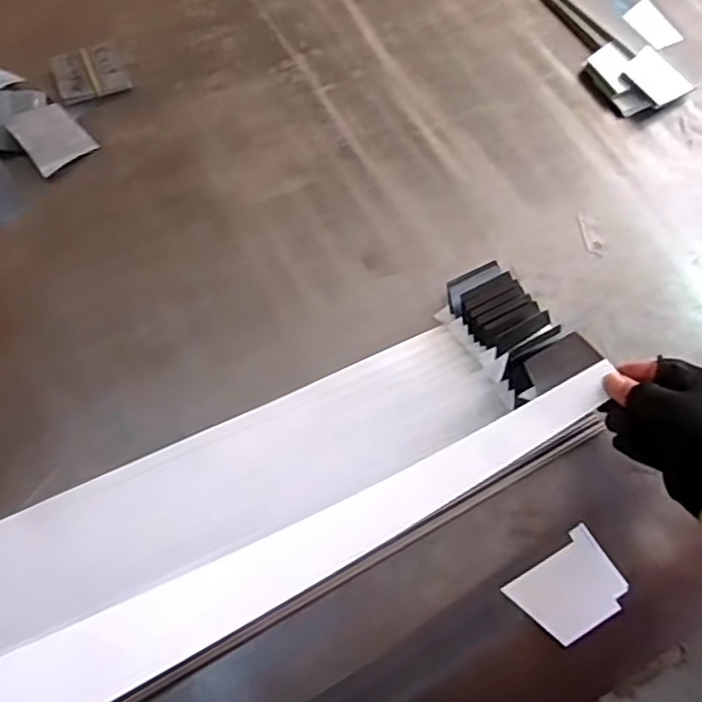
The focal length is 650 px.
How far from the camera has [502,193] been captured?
672mm

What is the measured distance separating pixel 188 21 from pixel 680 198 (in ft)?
1.872

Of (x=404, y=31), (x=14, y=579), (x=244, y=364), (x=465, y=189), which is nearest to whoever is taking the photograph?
(x=14, y=579)

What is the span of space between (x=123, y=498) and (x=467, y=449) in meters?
0.281

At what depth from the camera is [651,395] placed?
48.8 centimetres

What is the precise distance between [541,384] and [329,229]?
0.834 feet

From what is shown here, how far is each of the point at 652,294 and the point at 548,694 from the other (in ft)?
1.229

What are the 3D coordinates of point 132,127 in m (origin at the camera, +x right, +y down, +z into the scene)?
(-0.229, -0.234, 0.682)

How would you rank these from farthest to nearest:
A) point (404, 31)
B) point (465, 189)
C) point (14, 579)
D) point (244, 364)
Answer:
point (404, 31) → point (465, 189) → point (244, 364) → point (14, 579)

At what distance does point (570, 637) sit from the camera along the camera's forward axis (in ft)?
1.684

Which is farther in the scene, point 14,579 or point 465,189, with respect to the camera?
point 465,189

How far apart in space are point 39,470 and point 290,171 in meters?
0.367

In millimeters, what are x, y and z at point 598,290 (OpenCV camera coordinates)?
(241, -59, 636)

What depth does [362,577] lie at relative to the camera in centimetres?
51.9

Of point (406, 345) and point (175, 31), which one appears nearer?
point (406, 345)

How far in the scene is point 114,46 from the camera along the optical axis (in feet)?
2.358

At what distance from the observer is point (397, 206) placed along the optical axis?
0.661m

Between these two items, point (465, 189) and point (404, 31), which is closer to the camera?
point (465, 189)

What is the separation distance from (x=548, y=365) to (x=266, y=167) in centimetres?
34.2

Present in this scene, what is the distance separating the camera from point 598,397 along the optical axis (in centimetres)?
53.6

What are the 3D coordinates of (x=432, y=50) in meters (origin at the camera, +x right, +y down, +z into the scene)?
(0.093, -0.342, 0.742)

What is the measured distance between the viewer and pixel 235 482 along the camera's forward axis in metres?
0.519

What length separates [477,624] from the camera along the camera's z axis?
519 mm
